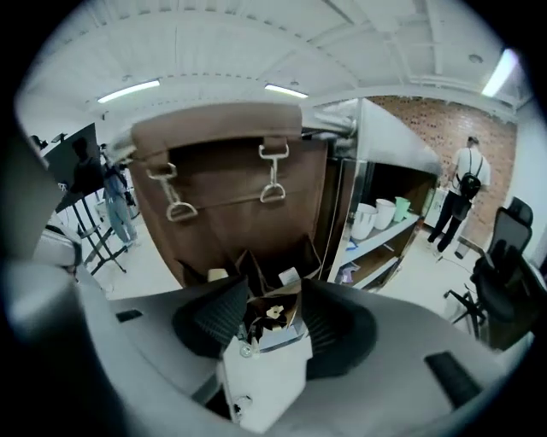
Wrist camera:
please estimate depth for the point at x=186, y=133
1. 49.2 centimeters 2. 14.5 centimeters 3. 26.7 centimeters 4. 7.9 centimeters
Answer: 4.
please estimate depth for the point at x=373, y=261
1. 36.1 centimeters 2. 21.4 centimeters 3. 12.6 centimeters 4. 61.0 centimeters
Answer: 4.
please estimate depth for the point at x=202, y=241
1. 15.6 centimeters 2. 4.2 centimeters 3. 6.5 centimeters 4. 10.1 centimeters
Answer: 1.
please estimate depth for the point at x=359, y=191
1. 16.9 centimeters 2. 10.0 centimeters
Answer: 1.
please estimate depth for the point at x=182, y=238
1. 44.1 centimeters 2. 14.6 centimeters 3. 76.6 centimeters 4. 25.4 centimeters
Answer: 2.
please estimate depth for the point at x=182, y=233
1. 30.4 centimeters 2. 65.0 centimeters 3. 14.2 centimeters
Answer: 3.
